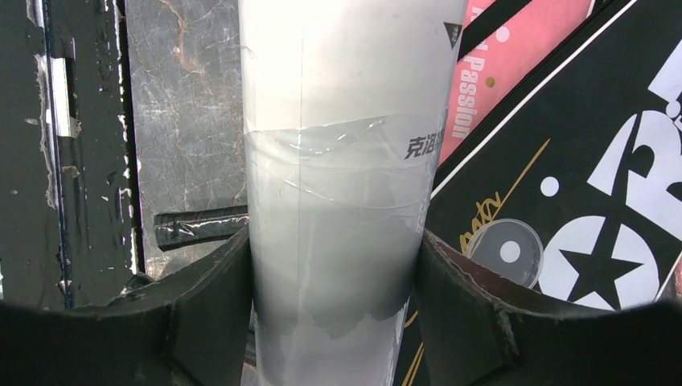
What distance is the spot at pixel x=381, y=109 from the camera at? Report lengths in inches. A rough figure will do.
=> About 3 inches
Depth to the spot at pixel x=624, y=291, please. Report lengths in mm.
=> About 290 millimeters
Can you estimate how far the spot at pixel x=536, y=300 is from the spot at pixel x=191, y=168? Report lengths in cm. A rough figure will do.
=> About 30 centimeters
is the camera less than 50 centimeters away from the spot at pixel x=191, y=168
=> Yes
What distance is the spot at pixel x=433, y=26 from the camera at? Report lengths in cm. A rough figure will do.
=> About 8 centimeters
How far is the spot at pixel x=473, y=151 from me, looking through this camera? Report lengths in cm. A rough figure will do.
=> About 27 centimeters
